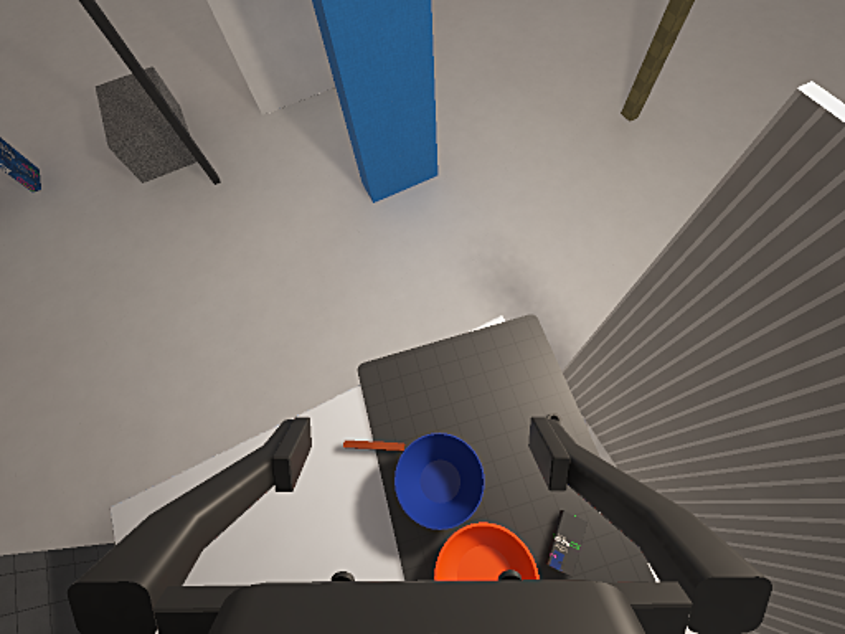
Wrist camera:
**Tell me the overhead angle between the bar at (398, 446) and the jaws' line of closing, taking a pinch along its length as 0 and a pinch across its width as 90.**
4 degrees

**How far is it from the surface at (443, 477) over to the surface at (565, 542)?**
144 millimetres

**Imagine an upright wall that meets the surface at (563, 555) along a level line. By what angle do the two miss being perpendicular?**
0 degrees

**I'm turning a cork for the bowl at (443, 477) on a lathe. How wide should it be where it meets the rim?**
94 millimetres

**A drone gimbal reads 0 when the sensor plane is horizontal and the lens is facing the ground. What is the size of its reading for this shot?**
25 degrees

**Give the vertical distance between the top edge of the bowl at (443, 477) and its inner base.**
41 millimetres

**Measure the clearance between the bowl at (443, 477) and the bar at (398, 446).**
20 millimetres

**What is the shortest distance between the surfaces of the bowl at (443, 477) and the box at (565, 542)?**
91 millimetres

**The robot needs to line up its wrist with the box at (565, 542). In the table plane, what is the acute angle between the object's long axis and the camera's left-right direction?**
65 degrees

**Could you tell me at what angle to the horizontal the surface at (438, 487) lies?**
0 degrees

